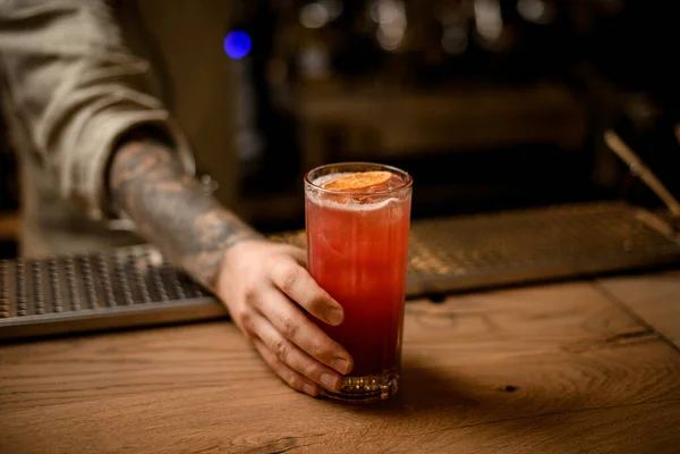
Q1. Tell me which of point (603, 331) and the tall glass near (362, 269) sits nearer to the lens.
A1. Going with the tall glass near (362, 269).

Q2. What is the depth value of the dried orange slice near (357, 181)?
A2. Its depth is about 662 mm.

Q3. Checking: how far is point (297, 286) from my camera right now?
A3. It's about 662 mm away.

Q4. I want to know how far point (52, 381) is from the camera.
A4. The depth is 682 mm.

